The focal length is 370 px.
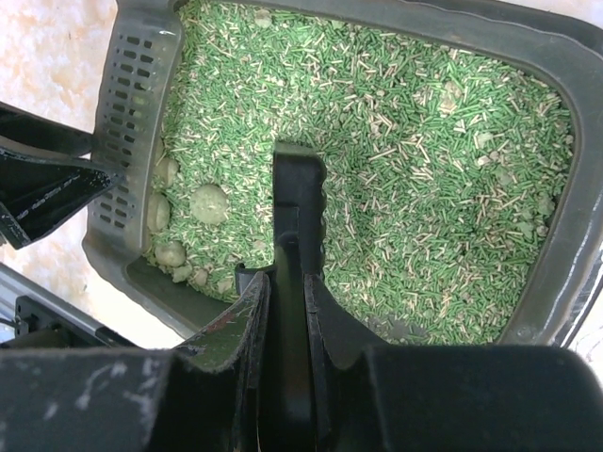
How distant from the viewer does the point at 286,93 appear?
0.261 m

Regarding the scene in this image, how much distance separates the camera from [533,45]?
0.133 meters

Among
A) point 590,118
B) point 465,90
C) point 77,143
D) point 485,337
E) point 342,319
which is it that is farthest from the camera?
point 77,143

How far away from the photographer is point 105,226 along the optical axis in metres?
0.300

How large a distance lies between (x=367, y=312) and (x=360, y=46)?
0.182 meters

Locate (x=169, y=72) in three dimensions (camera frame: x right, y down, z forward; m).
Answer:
(-0.093, -0.111, 0.259)

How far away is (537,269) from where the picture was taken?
0.463ft

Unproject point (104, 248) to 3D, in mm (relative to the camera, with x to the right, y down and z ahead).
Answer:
(-159, 15, 296)

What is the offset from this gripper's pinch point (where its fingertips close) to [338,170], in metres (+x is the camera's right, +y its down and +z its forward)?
(0.028, -0.058, 0.091)

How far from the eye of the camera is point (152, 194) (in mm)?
317

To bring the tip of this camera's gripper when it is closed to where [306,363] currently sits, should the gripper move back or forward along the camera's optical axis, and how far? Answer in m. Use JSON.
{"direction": "back", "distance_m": 0.058}

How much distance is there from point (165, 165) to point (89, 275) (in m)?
0.217

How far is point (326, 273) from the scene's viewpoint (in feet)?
0.923

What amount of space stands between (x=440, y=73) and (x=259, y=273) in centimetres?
16.2

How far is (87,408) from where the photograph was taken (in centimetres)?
3.1

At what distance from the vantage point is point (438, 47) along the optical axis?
0.215 metres

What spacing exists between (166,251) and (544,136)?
0.285 meters

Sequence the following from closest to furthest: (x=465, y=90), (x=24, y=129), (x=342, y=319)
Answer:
(x=342, y=319) < (x=465, y=90) < (x=24, y=129)

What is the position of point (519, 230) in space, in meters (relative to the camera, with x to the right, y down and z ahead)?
(0.127, 0.001, 0.213)

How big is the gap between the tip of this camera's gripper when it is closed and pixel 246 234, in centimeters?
16.5

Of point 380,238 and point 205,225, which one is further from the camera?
point 205,225

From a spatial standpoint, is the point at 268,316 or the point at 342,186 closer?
the point at 268,316

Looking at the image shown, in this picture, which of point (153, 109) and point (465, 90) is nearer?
point (465, 90)

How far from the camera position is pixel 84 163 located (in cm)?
24.7

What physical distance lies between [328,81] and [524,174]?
0.424ft

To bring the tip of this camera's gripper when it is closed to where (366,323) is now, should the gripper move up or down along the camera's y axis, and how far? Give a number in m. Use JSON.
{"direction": "down", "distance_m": 0.051}

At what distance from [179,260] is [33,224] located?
11.0cm
